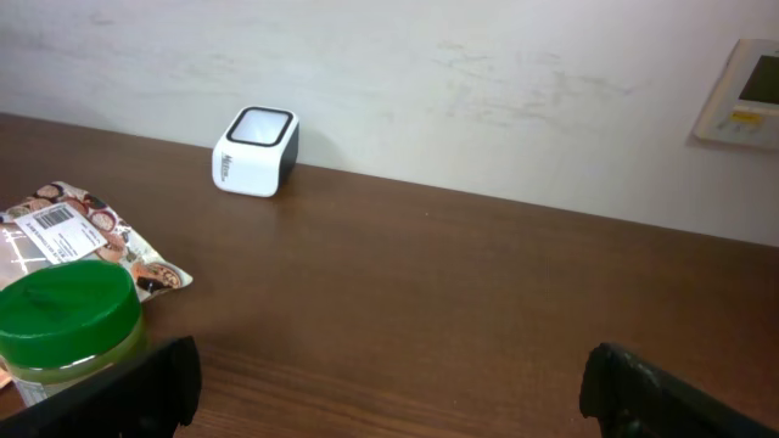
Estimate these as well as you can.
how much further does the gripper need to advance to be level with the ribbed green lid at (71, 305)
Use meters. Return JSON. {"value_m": 0.104}
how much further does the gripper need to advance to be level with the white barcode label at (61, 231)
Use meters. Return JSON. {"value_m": 0.228}
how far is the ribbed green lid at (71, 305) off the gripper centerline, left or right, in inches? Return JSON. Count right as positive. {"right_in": -6.9}
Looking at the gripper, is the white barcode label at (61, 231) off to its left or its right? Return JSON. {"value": "left"}
